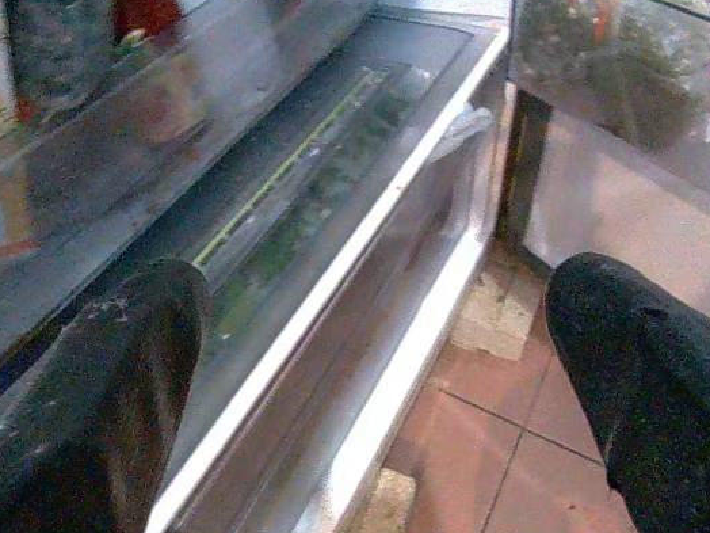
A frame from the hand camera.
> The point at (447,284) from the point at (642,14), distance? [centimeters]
39.7cm or so.
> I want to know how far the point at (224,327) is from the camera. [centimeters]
Estimated at 33.3cm.
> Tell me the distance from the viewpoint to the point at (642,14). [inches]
Roughly 12.7in from the viewpoint.
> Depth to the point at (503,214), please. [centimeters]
The depth is 70.6cm.
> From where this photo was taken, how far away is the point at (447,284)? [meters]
Roughly 0.677m from the viewpoint.
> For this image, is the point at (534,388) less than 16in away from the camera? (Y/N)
N
